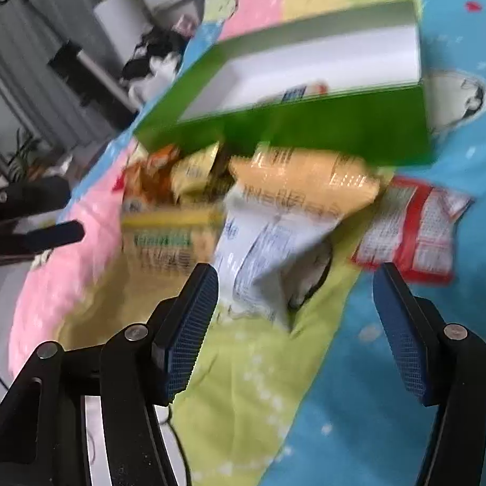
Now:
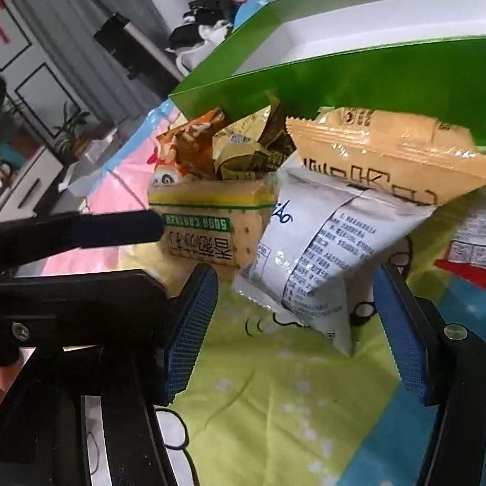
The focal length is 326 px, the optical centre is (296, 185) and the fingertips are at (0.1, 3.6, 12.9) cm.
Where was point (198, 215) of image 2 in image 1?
[164, 235]
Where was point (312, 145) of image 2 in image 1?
[250, 177]
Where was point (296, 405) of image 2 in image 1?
[252, 374]
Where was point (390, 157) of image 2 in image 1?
[305, 183]
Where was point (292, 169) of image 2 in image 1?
[236, 194]
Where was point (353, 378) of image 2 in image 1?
[293, 350]
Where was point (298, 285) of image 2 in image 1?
[242, 282]
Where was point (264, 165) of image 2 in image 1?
[214, 192]
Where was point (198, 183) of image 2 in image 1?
[162, 209]
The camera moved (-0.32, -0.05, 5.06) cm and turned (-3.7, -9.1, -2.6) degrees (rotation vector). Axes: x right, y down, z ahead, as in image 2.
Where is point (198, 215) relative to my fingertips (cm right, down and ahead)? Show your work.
Match in image 1: (164, 235)
Lens distortion: too large to triangulate
Estimated depth ≈ 18.9 cm
Right of the camera ≈ -5.9 cm
Down from the camera ≈ 1.8 cm
From the fingertips = (right, down, depth) - fingertips = (-5.9, 1.8, 18.9) - (0.1, 3.6, 12.9) = (-6.0, -1.8, 6.0) cm
Is that point where the fingertips would close? no
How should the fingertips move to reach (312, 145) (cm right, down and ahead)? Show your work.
Match in image 1: (250, 177)
Lens distortion: small
With the camera's turn undone = (250, 177) rotated by (3.7, 9.1, 2.6) degrees = (303, 155)
Shift in y = 155 - 145 = 10 px
Pixels from centre = 155 - 185 = -30 px
Depth = (focal length * move down - pixels from centre * move ahead) / shift = (326 * (-0.05) - (-30) * 5.06) / 10 = (-16.3 - (-151.8)) / 10 = 135.5 / 10 = 13.6 cm
Right of the camera = (x - centre x) * depth / focal length = (312 - 296) * 13.6 / 326 = 0.7 cm
Down from the camera = (y - centre y) * depth / focal length = (145 - 185) * 13.6 / 326 = -1.7 cm
From the fingertips = (right, down, depth) - fingertips = (0.7, -1.7, 13.6) - (0.1, 3.6, 12.9) = (0.6, -5.3, 0.7) cm
Is that point where the fingertips would close? no
